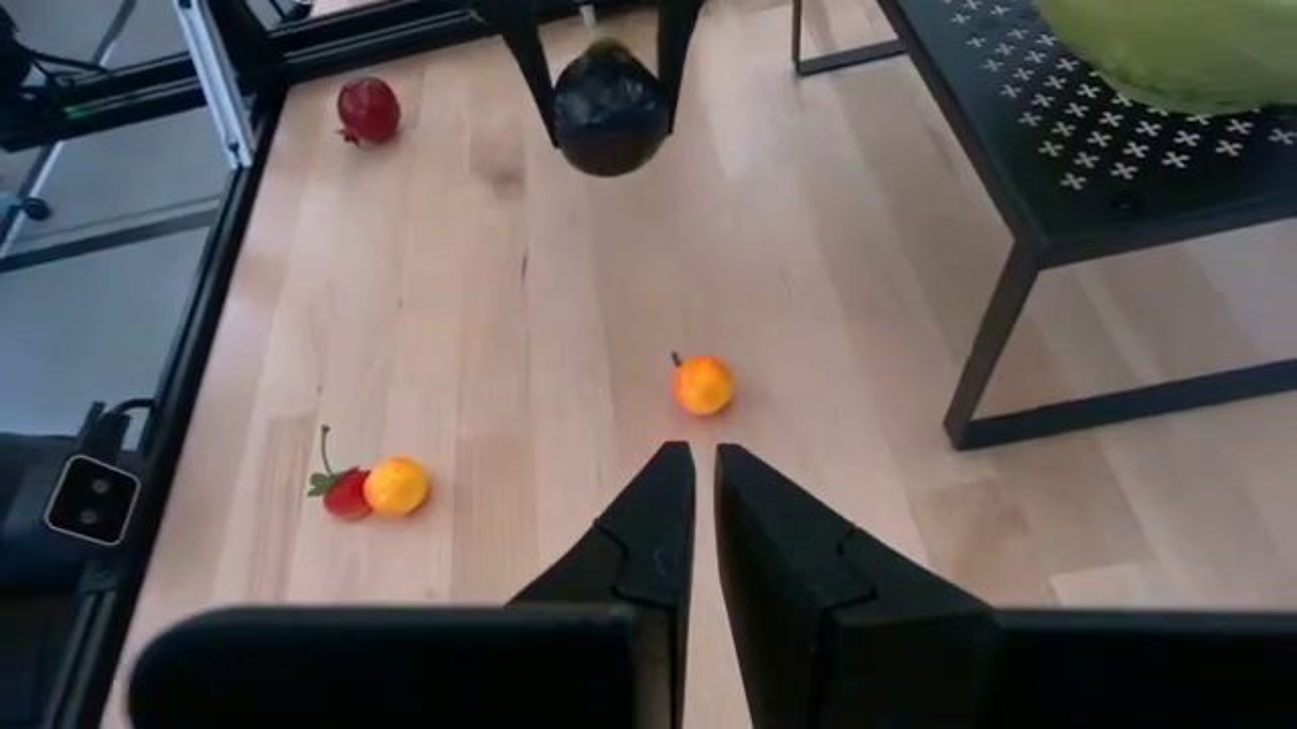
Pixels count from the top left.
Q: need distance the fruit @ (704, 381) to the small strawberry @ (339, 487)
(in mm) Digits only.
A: 208
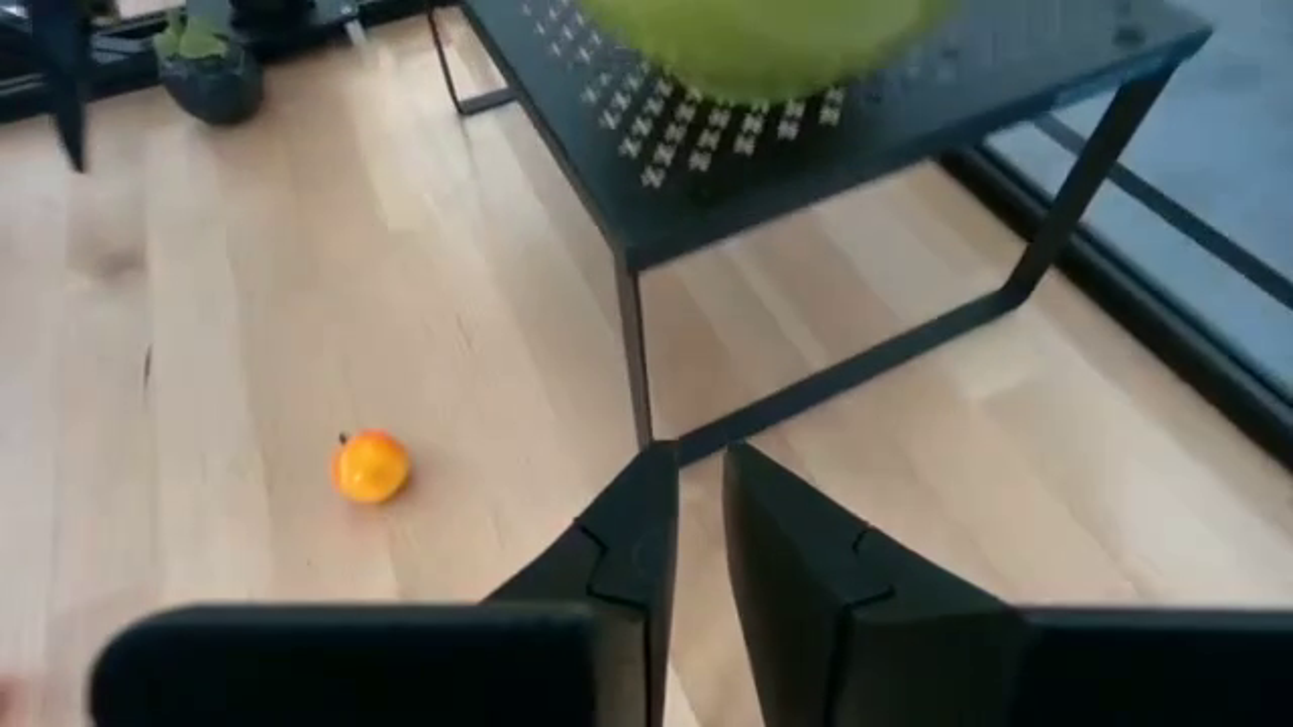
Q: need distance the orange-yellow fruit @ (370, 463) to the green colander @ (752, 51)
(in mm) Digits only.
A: 228
